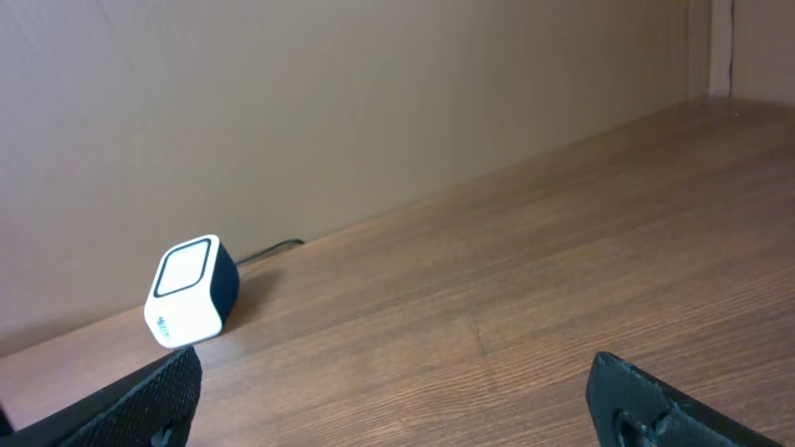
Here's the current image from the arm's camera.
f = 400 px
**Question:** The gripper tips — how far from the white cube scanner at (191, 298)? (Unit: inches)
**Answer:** 17.5

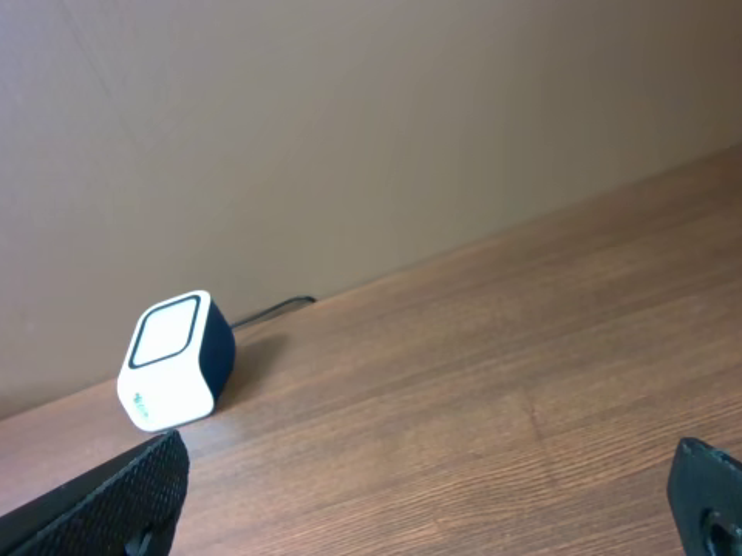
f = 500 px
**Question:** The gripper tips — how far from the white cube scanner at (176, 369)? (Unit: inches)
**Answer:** 17.5

